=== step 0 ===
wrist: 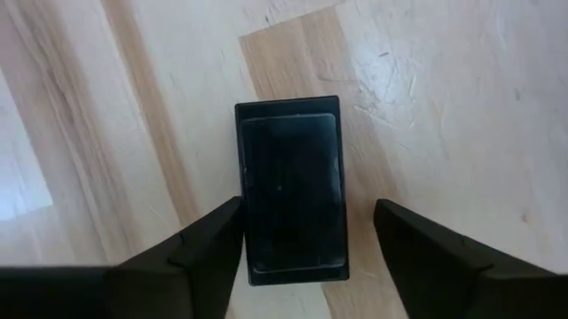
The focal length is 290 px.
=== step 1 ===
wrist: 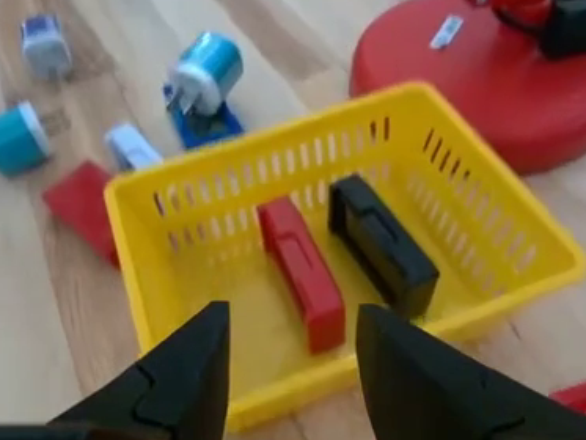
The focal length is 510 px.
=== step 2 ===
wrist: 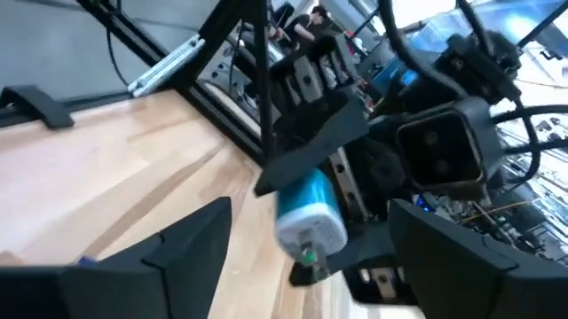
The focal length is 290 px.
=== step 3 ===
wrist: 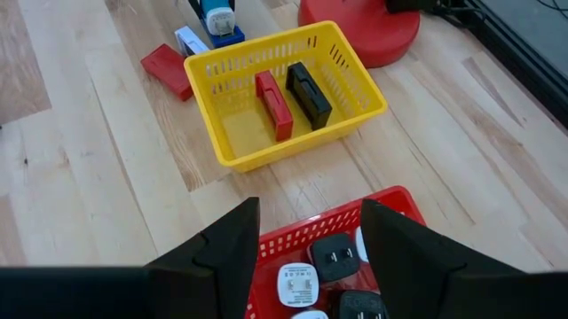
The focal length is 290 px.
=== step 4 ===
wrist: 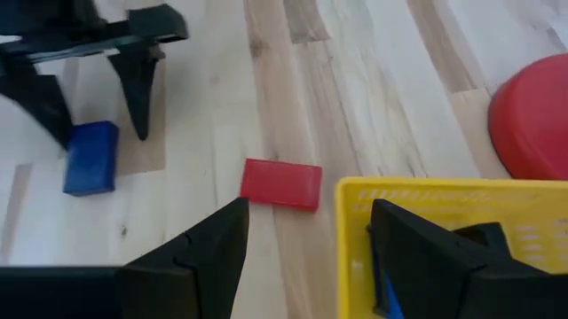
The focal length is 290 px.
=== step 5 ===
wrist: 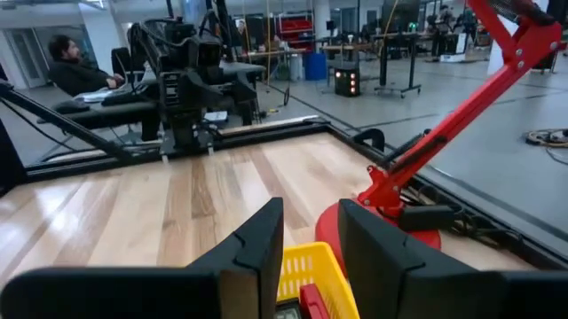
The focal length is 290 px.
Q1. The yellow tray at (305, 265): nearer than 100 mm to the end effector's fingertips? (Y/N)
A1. N

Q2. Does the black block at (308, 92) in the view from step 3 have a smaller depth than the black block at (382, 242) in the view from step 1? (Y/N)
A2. N

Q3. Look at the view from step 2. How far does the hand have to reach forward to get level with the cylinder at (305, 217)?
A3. 13 mm

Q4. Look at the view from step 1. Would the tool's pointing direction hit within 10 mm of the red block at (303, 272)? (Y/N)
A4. N

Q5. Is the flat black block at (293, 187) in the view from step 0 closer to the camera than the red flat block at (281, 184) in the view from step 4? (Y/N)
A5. Y

